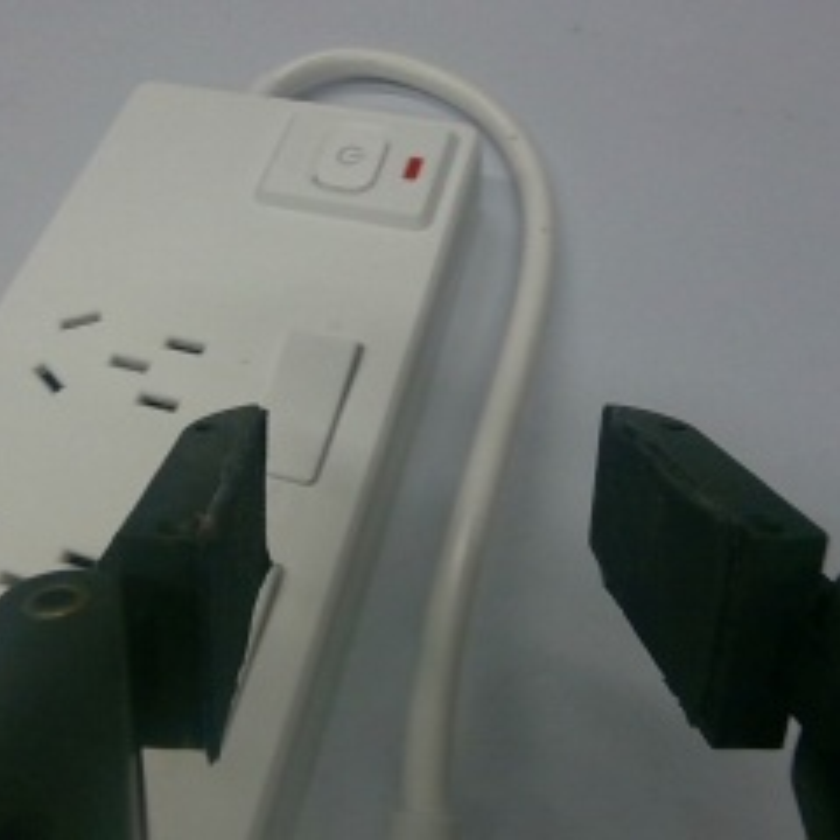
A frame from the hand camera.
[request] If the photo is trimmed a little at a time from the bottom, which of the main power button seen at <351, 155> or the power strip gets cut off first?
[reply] The power strip
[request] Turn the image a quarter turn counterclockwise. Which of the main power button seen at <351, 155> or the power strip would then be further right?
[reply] The power strip
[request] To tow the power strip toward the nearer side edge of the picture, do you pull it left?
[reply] Yes
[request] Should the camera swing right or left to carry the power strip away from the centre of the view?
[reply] Right
